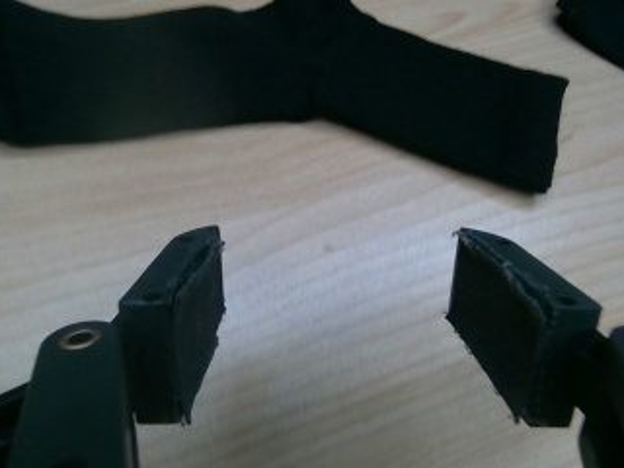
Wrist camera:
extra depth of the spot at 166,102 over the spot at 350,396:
5.5 centimeters.
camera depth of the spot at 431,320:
13.7 centimeters.
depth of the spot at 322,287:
14.0 centimeters.
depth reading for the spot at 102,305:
13.1 centimeters.
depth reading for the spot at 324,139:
17.4 centimeters.
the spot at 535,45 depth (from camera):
21.9 centimeters.
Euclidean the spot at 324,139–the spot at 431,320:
8.3 centimeters.
